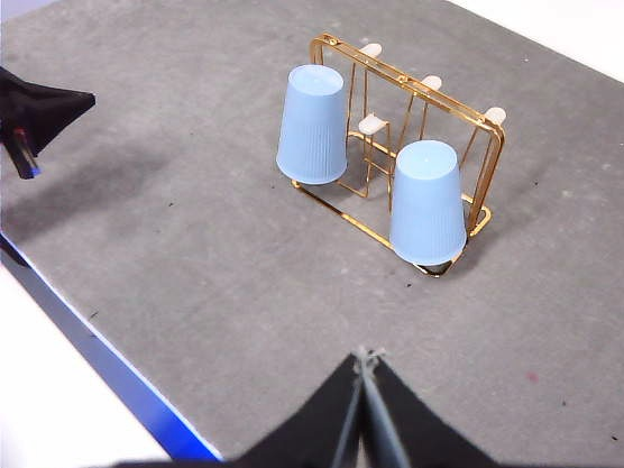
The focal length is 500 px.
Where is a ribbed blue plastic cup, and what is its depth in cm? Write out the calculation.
Pixel: (312, 145)
Edge pixels: (311, 64), (311, 183)
Apparent size = 183 − 64 = 119 px
Real size ≈ 11.9 cm
Distance = focal length × real size ÷ apparent size = 500 × 11.9 ÷ 119 = 50.0 cm
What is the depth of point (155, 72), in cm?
72.8
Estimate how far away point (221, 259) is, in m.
0.561
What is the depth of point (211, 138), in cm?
66.4
